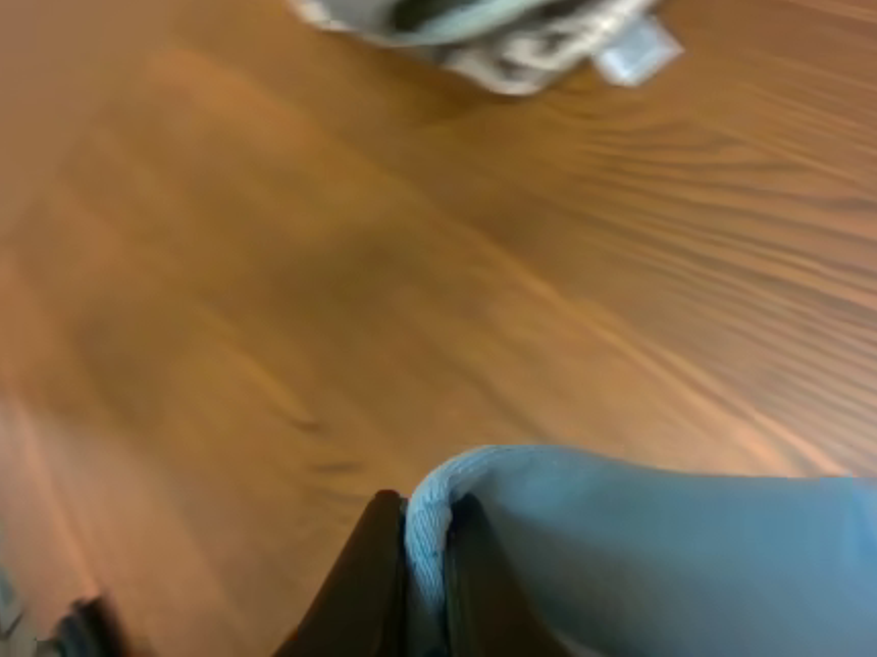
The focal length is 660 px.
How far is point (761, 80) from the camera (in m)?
0.372
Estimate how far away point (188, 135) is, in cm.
60.9
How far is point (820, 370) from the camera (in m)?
0.311
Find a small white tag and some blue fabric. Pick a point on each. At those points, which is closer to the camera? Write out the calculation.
Small white tag: pixel (643, 47), depth ≈ 41.1 cm
Blue fabric: pixel (839, 537), depth ≈ 27.9 cm
Compare the depths: 27.9 < 41.1
Answer: blue fabric
